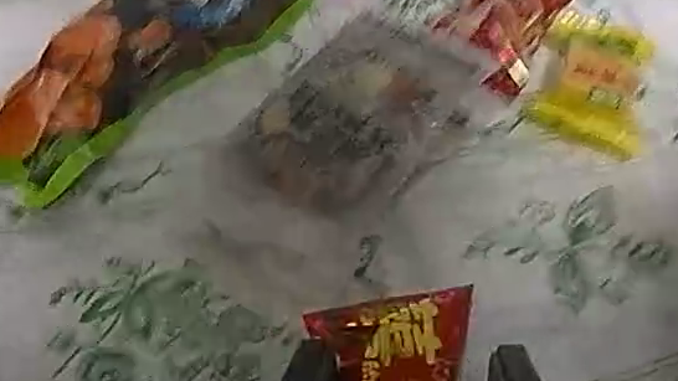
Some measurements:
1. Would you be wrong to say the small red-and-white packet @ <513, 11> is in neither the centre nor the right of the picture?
yes
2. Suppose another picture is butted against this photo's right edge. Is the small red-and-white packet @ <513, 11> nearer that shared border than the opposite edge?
yes
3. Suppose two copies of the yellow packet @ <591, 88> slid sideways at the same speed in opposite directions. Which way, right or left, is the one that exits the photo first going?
right
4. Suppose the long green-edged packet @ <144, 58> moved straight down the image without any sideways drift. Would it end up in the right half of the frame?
no
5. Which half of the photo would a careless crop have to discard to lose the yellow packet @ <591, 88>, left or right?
right
